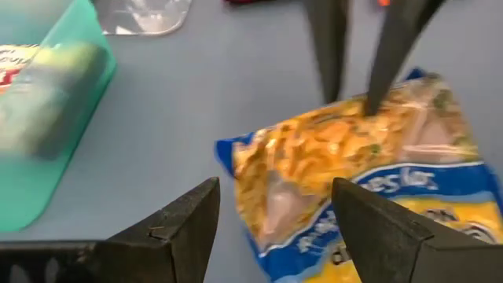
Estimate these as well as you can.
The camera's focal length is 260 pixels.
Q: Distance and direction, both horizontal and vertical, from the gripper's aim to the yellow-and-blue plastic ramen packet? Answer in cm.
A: right: 6, then up: 1
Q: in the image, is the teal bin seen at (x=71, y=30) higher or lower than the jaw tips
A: higher
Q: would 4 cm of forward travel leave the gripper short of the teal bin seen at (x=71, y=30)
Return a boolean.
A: true
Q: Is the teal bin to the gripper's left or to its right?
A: left
